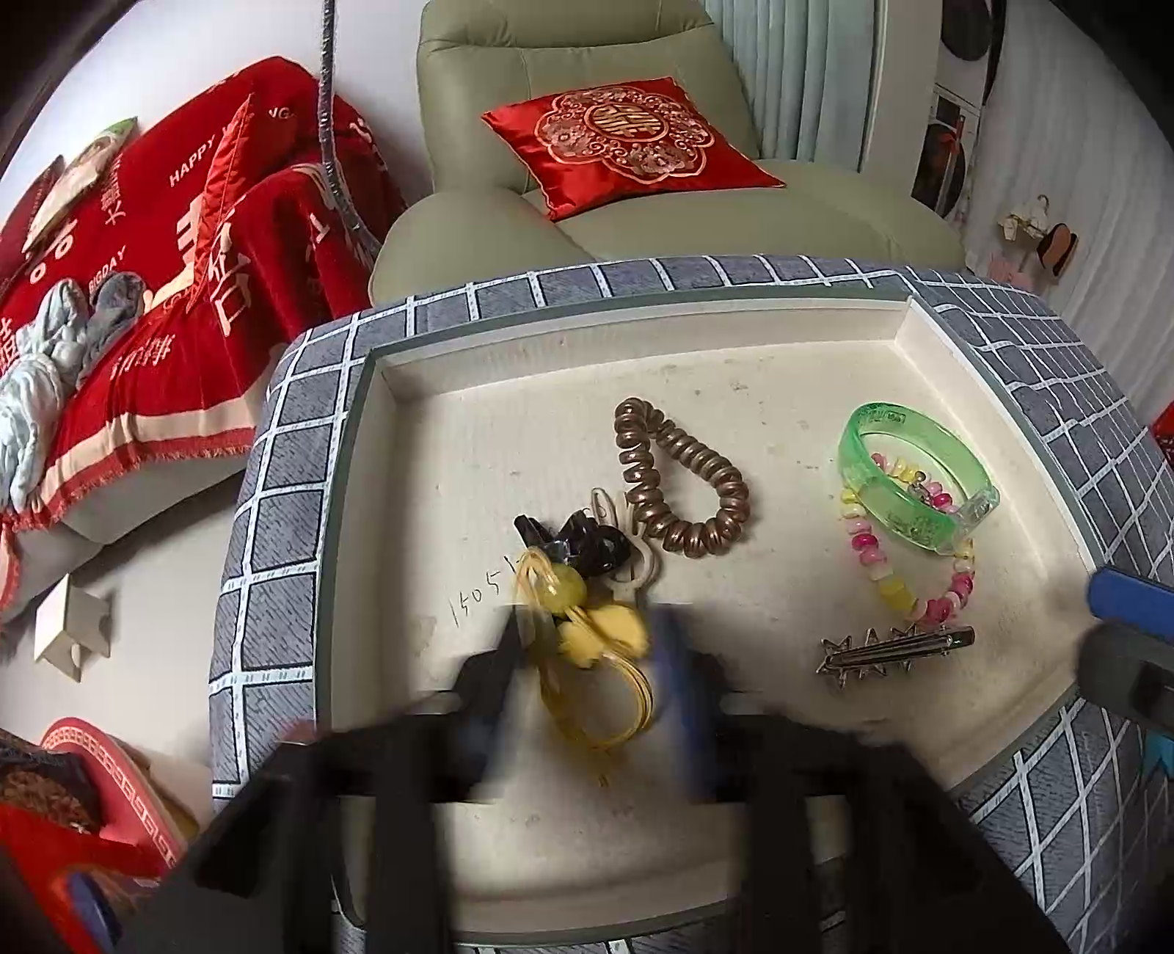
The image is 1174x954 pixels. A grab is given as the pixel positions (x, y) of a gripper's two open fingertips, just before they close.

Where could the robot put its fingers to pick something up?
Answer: [[500, 558], [755, 498]]

